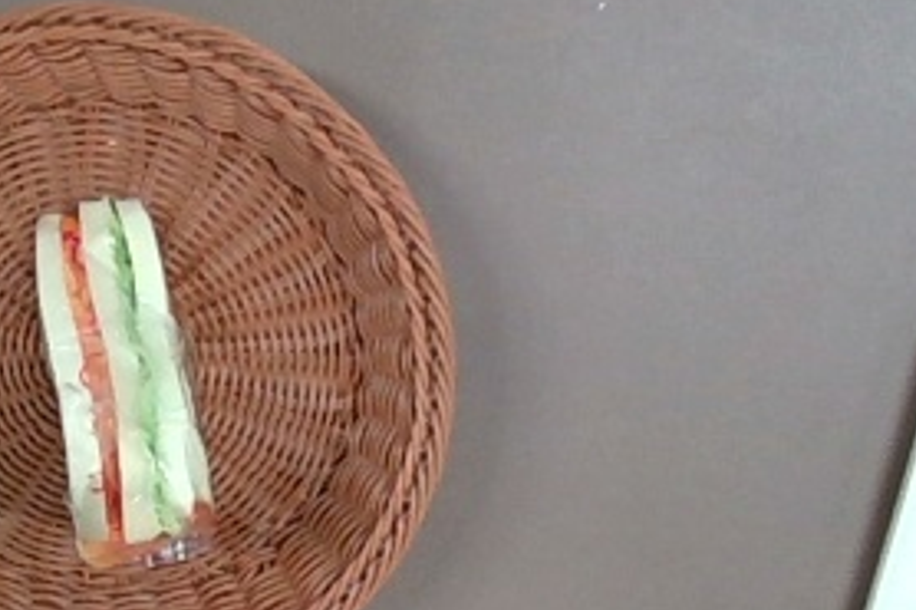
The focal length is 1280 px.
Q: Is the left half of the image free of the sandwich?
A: no
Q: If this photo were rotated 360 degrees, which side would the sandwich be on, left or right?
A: left
